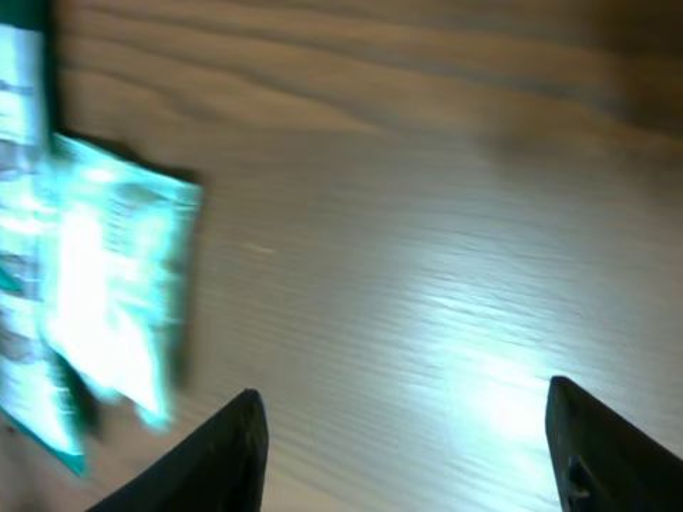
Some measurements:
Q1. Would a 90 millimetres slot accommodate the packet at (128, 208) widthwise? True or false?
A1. true

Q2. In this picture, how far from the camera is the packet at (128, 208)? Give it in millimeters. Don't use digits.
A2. two hundred two millimetres

